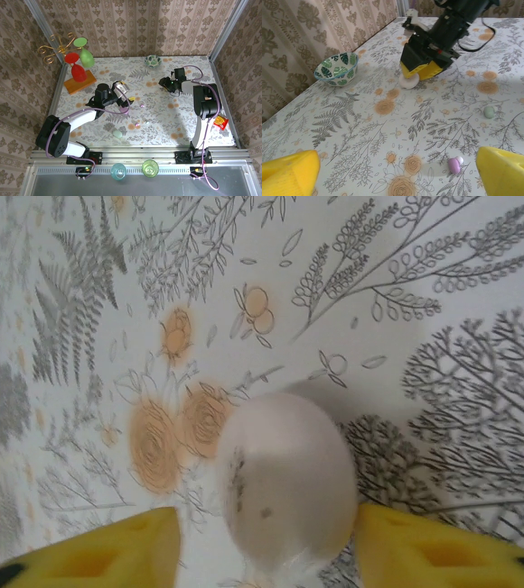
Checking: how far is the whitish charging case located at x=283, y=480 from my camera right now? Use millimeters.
roughly 84 millimeters
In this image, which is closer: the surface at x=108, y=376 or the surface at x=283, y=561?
the surface at x=283, y=561
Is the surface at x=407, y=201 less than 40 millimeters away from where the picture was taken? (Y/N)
N
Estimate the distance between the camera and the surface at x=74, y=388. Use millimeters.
roughly 220 millimeters
